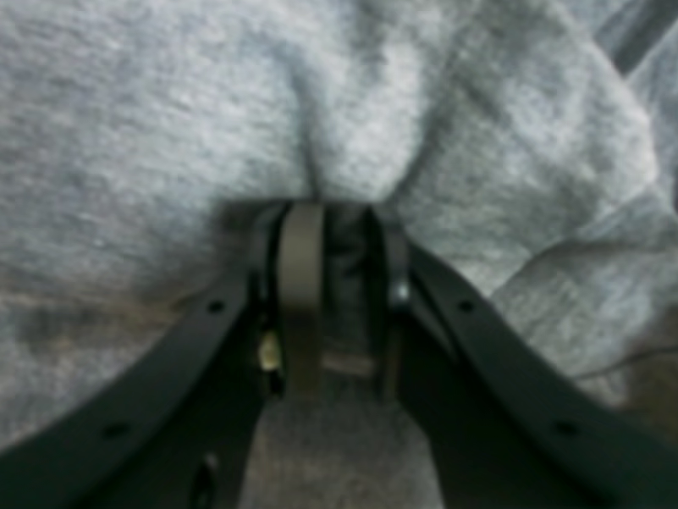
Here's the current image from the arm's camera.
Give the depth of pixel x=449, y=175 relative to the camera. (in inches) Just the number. 4.1
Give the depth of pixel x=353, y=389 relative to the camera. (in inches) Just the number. 4.3
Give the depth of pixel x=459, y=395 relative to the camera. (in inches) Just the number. 2.8
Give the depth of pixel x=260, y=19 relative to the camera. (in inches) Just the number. 4.1
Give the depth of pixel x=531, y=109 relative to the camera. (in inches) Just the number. 4.2
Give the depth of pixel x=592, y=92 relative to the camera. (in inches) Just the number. 4.2
